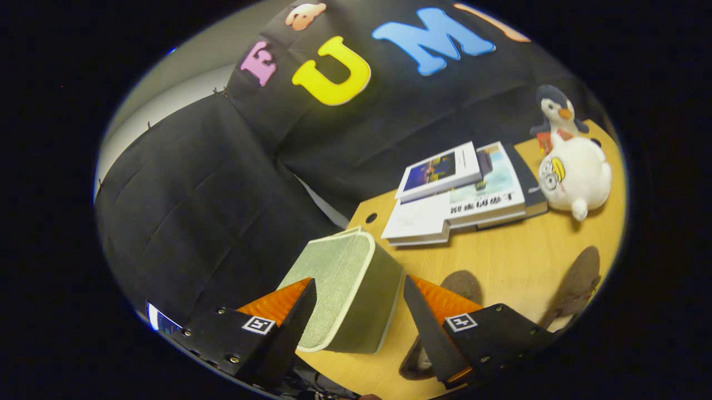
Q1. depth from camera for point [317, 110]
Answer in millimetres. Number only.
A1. 702

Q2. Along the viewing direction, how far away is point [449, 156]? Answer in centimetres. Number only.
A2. 45.3

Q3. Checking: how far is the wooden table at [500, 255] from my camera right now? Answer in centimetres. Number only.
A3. 25.3

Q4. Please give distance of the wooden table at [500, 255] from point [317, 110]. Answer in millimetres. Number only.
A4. 880

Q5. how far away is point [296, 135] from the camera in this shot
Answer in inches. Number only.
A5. 33.8

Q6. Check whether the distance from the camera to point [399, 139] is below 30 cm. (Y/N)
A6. N

